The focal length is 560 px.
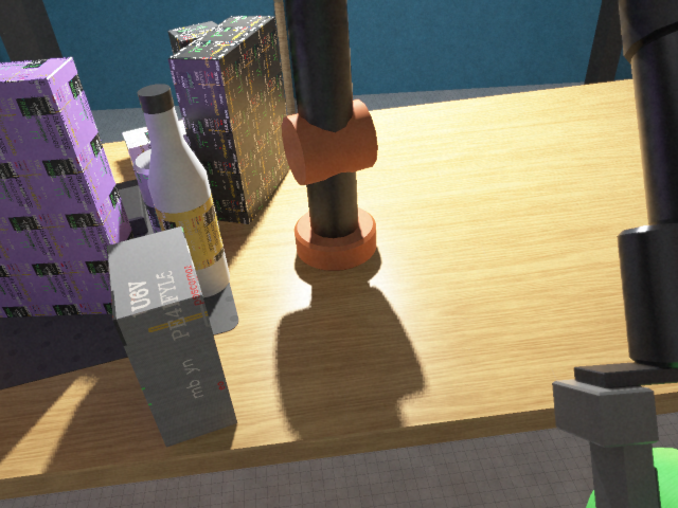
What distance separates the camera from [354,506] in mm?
1359

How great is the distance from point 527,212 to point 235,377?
1.387 feet

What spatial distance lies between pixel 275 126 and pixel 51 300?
1.211 ft

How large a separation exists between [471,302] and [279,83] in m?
0.40

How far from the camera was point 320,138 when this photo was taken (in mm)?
556

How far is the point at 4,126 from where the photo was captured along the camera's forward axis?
1.541ft

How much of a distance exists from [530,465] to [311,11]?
1.30 m

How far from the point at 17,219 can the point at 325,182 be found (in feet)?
1.02

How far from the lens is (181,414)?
45.4 centimetres

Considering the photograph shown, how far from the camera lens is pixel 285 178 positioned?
0.83 meters

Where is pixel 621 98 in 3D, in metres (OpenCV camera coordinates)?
(0.475, -0.262, 0.968)

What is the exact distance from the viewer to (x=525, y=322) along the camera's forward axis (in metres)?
0.57

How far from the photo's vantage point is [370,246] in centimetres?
64.7

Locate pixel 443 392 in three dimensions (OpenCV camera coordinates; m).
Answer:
(0.093, 0.123, 0.503)

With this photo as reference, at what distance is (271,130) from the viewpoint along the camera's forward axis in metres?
0.76

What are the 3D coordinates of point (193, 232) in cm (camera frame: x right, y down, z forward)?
(-15.1, -2.3, 56.8)

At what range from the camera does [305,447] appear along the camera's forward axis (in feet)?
1.55
